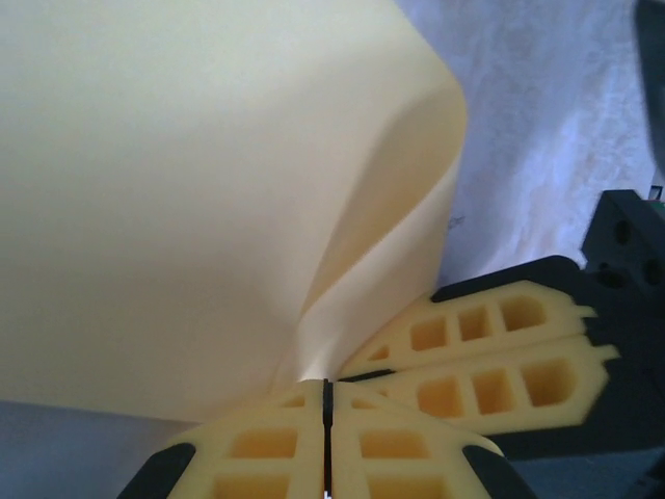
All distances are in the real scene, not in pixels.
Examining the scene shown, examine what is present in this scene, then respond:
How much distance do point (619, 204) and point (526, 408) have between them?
6.7 centimetres

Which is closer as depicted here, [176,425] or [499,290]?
[176,425]

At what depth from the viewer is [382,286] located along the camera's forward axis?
0.115 metres

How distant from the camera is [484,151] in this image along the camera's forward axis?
14.5 cm

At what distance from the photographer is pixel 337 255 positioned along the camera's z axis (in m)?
0.101

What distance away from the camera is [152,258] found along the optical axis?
68mm

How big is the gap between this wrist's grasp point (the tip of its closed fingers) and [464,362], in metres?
0.034

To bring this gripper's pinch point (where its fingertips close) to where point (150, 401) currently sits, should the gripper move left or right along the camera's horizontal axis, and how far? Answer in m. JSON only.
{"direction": "left", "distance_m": 0.033}

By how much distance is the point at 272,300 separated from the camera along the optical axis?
0.294ft

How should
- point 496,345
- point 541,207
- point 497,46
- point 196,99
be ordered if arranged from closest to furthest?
point 196,99 → point 496,345 → point 497,46 → point 541,207

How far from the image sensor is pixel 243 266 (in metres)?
0.082

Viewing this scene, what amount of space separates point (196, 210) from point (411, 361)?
0.066 meters

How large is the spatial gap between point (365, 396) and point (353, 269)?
0.035m

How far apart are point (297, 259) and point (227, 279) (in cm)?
1.8

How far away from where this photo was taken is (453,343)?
0.103 meters

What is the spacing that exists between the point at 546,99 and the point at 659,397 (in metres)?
0.140

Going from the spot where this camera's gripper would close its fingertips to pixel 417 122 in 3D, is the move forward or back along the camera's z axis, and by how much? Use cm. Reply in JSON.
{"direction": "forward", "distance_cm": 1.7}

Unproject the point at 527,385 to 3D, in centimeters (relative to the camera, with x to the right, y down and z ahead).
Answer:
(4.5, 3.0, 9.1)

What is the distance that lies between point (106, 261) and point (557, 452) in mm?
85

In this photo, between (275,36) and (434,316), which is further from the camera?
(434,316)

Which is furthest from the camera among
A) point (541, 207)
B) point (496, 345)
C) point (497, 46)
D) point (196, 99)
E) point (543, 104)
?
point (541, 207)

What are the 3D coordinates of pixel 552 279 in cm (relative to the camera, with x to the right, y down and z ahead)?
(5.8, 0.7, 10.4)

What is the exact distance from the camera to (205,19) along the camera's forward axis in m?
0.064

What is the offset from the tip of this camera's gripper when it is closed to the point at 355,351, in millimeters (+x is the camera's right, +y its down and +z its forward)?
(8, -7, 21)

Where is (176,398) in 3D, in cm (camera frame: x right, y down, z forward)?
(-2.9, 2.8, 7.8)

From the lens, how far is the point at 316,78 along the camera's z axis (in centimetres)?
8.4

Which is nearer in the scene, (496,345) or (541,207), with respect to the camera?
(496,345)
